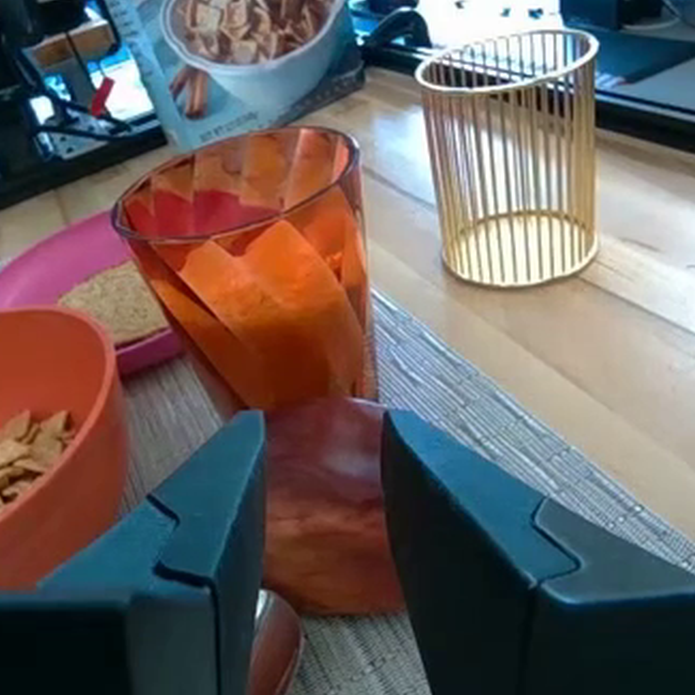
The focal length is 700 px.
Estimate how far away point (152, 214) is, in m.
0.27
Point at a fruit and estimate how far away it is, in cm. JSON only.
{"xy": [317, 492], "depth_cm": 19.6}
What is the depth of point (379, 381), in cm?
31.3
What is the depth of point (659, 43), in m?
2.64
